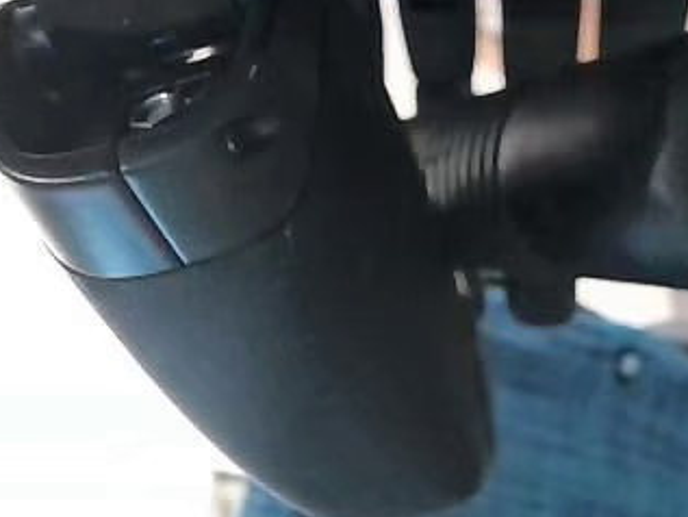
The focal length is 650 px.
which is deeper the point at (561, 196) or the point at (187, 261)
Out of the point at (561, 196) and the point at (187, 261), the one further from the camera is the point at (561, 196).
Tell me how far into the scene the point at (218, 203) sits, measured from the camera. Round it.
The picture puts the point at (218, 203) at a depth of 3 inches.
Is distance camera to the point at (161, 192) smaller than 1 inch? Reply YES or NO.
NO
